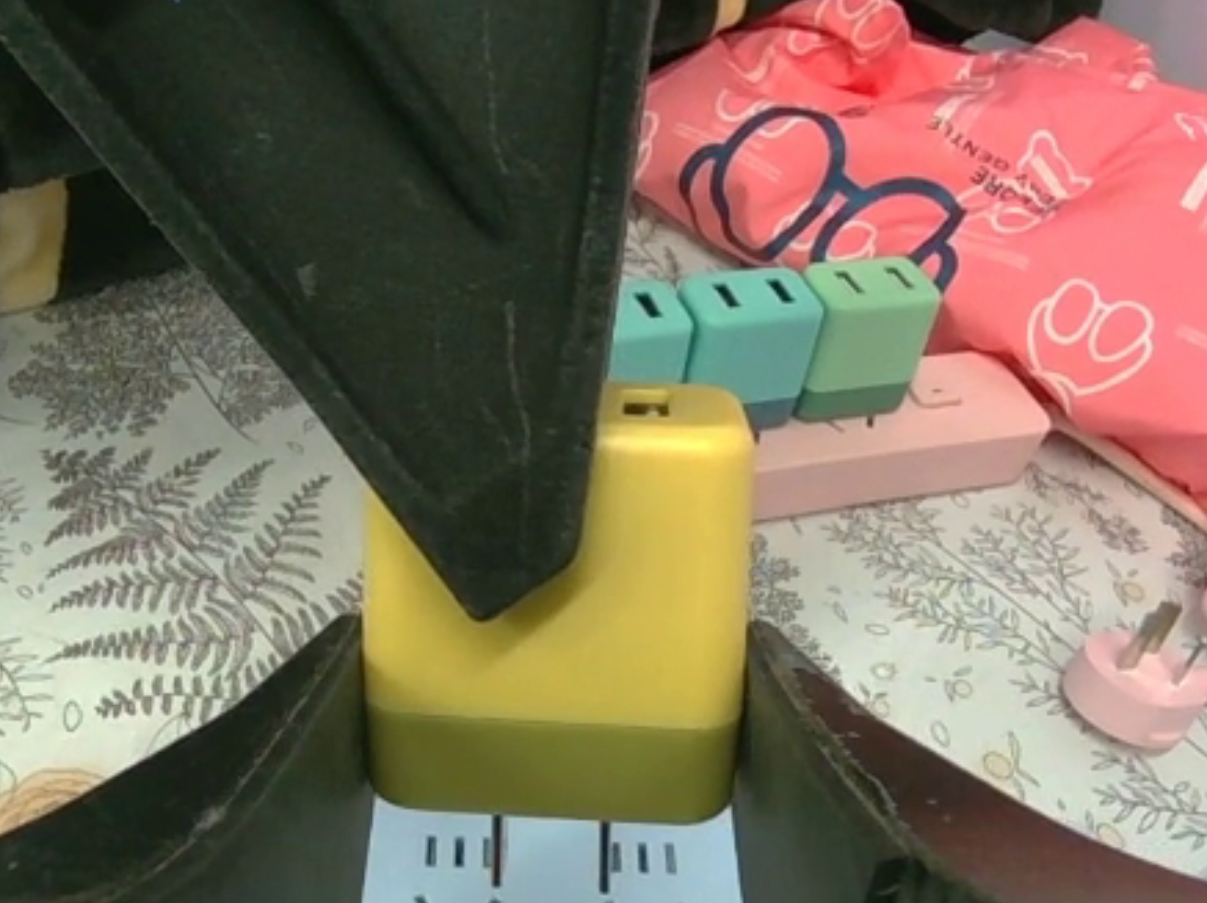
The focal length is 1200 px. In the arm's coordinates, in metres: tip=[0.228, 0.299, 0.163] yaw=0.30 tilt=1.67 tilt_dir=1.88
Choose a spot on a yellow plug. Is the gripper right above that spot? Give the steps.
Yellow plug: at (551, 711)
Spot straight below the gripper: (551, 649)
Error right in the image ≈ -0.001 m
Error up in the image ≈ -0.021 m
Image right, in the arm's axes = (cos(yaw), sin(yaw)) = (cos(0.30), sin(0.30)) = (0.955, 0.296)
Image up, in the arm's axes = (-sin(yaw), cos(yaw)) = (-0.296, 0.955)
Move = error right × image right + error up × image up = -0.001 × (0.955, 0.296) + (-0.021) × (-0.296, 0.955) = (0.005, -0.020) m
Target = tip + move = (0.228, 0.299) + (0.005, -0.020) = (0.233, 0.279) m
Length of the move = √(0.005² + (-0.020)²) = 0.021 m
Lined up (within 0.02 m)? 0.021 ≥ 0.02, so no
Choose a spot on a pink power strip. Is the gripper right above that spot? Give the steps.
Pink power strip: at (957, 440)
Spot straight below the gripper: (551, 649)
Error right in the image ≈ 0.147 m
Error up in the image ≈ 0.202 m
Image right, in the arm's axes = (cos(yaw), sin(yaw)) = (cos(0.30), sin(0.30)) = (0.955, 0.296)
Image up, in the arm's axes = (-sin(yaw), cos(yaw)) = (-0.296, 0.955)
Move = error right × image right + error up × image up = 0.147 × (0.955, 0.296) + 0.202 × (-0.296, 0.955) = (0.081, 0.236) m
Target = tip + move = (0.228, 0.299) + (0.081, 0.236) = (0.309, 0.535) m
Length of the move = √(0.081² + 0.236²) = 0.250 m
Lined up (within 0.02 m)? 0.250 ≥ 0.02, so no
